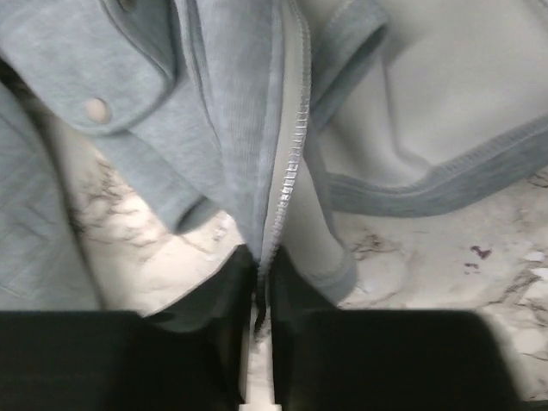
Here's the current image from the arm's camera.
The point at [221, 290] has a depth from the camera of 3.6 inches.
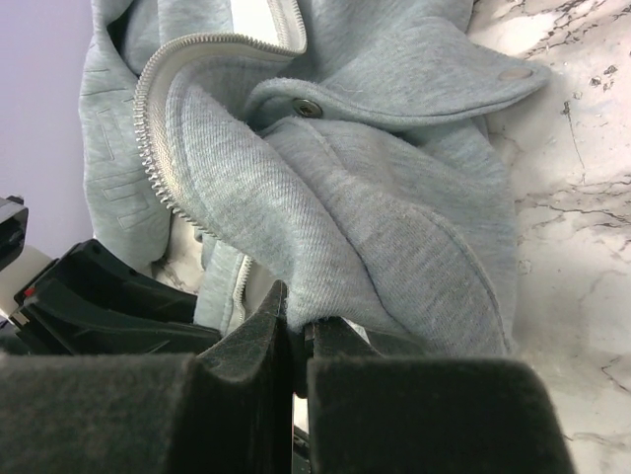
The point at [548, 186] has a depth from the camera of 8.0 inches.
